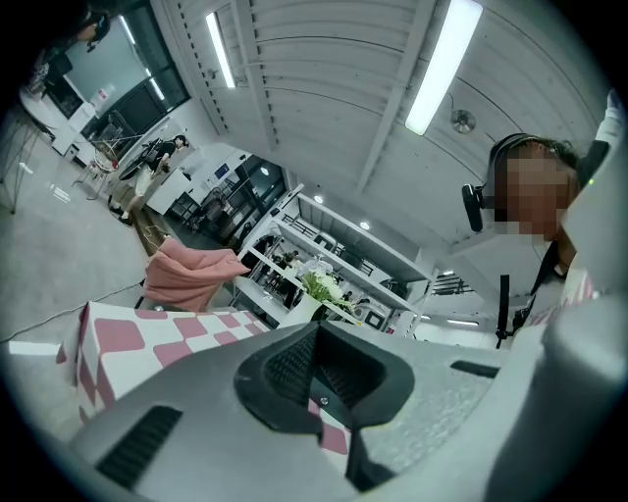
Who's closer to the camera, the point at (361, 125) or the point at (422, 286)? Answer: The point at (361, 125)
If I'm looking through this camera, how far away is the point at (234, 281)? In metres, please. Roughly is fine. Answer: 1.5 metres
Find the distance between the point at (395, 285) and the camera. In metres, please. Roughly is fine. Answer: 1.6 metres
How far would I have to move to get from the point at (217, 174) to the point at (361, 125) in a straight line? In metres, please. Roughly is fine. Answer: 4.2 metres
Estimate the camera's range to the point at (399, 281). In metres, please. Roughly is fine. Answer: 1.7 metres
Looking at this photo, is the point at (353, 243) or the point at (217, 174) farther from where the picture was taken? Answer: The point at (217, 174)
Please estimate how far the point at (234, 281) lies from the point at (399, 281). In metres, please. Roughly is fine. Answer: 1.9 metres
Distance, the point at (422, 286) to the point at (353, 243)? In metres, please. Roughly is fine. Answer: 1.2 metres
